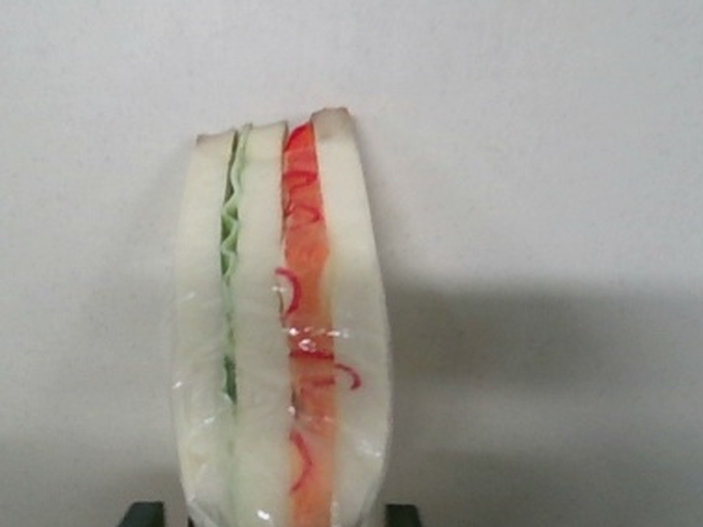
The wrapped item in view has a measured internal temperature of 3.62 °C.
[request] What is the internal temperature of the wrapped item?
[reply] Its internal temperature is 3.62 °C.
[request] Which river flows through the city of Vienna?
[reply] The Danube
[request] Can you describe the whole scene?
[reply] A sandwich in clear plastic wrap sits against a plain, pale surface, showing layers of white bread with green and orange-red fillings. Two dark gripper tips appear at the bottom edge, one on each side of it. A soft shadow falls across the surface to the right.
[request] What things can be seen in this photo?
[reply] A wrapped sandwich, a pale surface and two dark gripper tips
[request] Find the distance between the spot at (264, 459) and the camera. (in millimeters) Number only.
[reply] 143
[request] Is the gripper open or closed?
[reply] Open
[request] Along the camera's viewing axis, how much farther is the spot at (600, 52) than the spot at (288, 303), in millimeters? Number only.
[reply] 51
[request] the spot at (475, 524) further from lens than the spot at (331, 479)
True or false?
[reply] True.
[request] Farther one, the spot at (659, 394) or the sandwich at (284, 409)?
[reply] spot at (659, 394)
